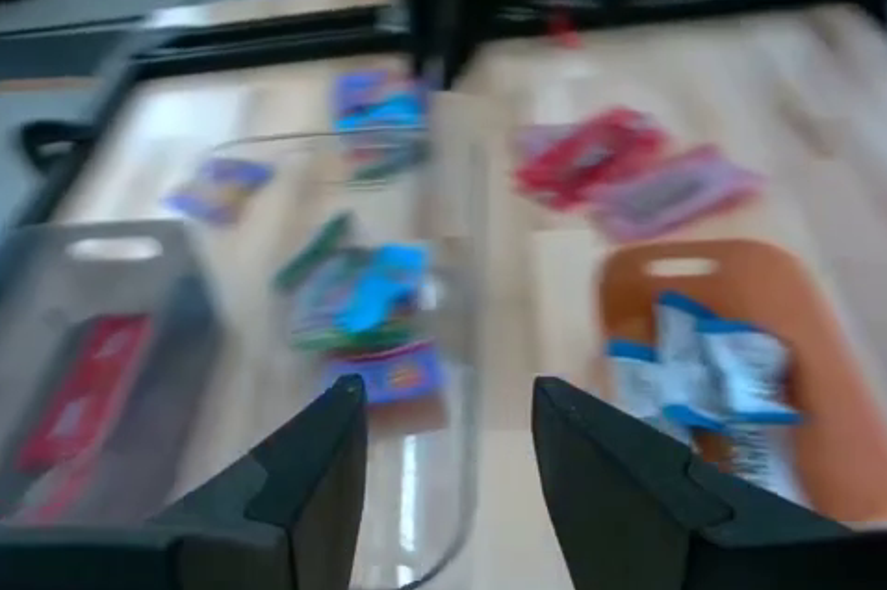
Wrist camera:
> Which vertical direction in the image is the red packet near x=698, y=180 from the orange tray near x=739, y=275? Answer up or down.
up
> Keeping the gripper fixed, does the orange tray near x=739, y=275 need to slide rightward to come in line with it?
no
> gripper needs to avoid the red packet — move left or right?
left
